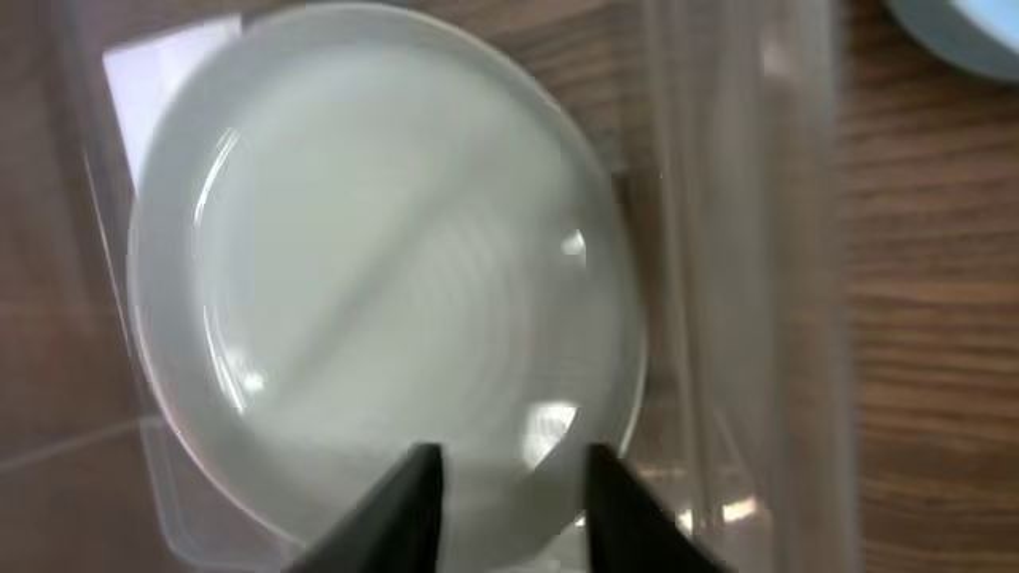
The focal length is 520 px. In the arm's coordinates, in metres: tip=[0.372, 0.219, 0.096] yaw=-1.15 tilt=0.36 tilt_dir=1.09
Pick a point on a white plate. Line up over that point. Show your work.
White plate: at (384, 287)
Going straight down, the gripper lands at: (563, 348)
Offset right in the image ≈ -0.068 m
Offset up in the image ≈ 0.019 m
Image right, in the arm's axes = (cos(yaw), sin(yaw)) = (cos(-1.15), sin(-1.15)) = (0.408, -0.913)
Image up, in the arm's axes = (-sin(yaw), cos(yaw)) = (0.913, 0.408)
Move = offset right · image right + offset up · image up = -0.068 · (0.408, -0.913) + 0.019 · (0.913, 0.408) = (-0.010, 0.070) m
New position = tip + move = (0.372, 0.219) + (-0.010, 0.070) = (0.362, 0.289) m
Distance to move = √((-0.010)² + 0.070²) = 0.071 m
Lined up already (within 0.02 m)? 0.071 ≥ 0.02, so no
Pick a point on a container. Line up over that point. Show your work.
Container: at (691, 80)
Going straight down, the gripper lands at: (563, 348)
Offset right in the image ≈ 0.040 m
Offset up in the image ≈ 0.091 m
Image right, in the arm's axes = (cos(yaw), sin(yaw)) = (cos(-1.15), sin(-1.15)) = (0.408, -0.913)
Image up, in the arm's axes = (-sin(yaw), cos(yaw)) = (0.913, 0.408)
Move = offset right · image right + offset up · image up = 0.040 · (0.408, -0.913) + 0.091 · (0.913, 0.408) = (0.099, 0.001) m
New position = tip + move = (0.372, 0.219) + (0.099, 0.001) = (0.471, 0.220) m
Distance to move = √(0.099² + 0.001²) = 0.099 m
Lined up already (within 0.02 m)? 0.099 ≥ 0.02, so no
